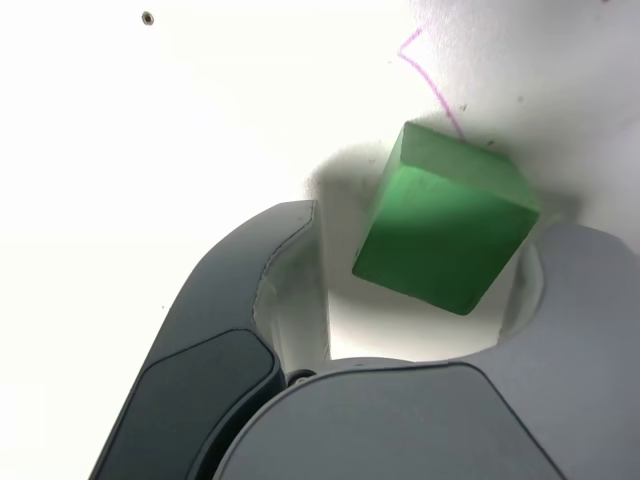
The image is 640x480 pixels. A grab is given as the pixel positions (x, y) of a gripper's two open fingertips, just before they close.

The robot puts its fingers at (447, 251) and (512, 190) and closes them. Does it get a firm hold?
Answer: No

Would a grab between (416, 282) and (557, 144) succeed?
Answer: Yes

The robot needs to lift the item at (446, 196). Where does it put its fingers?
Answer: [[320, 167], [577, 219]]

